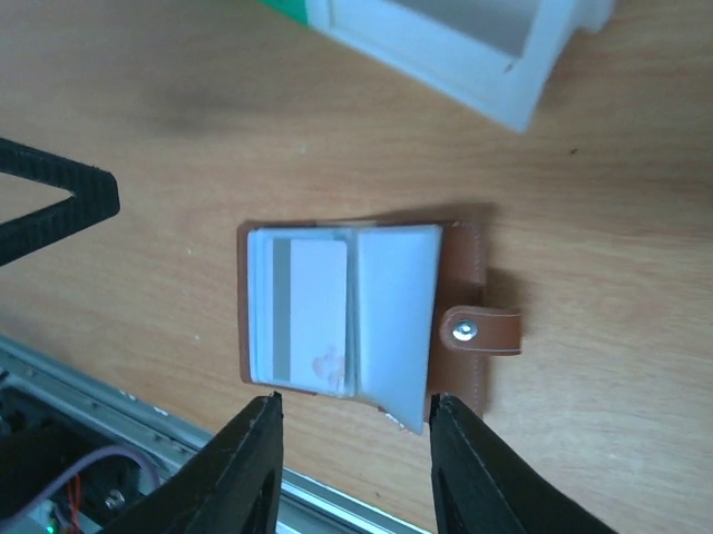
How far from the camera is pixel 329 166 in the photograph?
253mm

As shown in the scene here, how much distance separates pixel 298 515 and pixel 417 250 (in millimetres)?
200

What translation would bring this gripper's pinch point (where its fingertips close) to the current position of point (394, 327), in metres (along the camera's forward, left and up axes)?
(0.122, -0.020, 0.002)

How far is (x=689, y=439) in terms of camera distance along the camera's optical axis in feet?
0.598

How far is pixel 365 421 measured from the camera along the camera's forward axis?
9.95 inches

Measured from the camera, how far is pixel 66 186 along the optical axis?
156 millimetres

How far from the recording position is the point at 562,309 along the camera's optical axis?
20.1cm

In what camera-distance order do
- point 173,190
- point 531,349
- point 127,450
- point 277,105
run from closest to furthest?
1. point 531,349
2. point 277,105
3. point 173,190
4. point 127,450

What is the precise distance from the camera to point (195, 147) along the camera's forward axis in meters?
0.300

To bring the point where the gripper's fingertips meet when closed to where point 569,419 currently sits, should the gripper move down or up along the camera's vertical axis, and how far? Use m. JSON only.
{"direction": "down", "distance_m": 0.039}

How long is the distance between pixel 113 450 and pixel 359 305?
0.251 meters

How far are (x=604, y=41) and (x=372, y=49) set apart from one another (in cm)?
10.0

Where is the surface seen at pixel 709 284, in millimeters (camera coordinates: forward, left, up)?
(176, -144, -8)

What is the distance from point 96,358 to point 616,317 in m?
0.382

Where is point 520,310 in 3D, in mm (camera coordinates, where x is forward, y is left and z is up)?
(194, -74, -21)

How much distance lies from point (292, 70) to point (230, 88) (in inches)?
1.93

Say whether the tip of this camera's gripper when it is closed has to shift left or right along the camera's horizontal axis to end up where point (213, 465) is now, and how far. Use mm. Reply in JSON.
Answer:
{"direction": "left", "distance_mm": 21}

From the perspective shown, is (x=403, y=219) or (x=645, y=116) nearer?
(x=645, y=116)

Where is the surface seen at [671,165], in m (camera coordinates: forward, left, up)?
(0.179, -0.131, 0.041)

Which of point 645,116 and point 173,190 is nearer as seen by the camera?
point 645,116

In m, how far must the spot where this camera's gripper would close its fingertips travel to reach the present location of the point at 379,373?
0.135

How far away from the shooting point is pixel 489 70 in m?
0.169

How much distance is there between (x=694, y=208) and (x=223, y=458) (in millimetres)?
200

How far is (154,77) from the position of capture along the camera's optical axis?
314 millimetres

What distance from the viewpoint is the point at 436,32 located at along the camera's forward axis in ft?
0.577

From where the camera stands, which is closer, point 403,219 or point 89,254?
point 403,219

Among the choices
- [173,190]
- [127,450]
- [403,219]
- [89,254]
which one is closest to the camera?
[403,219]
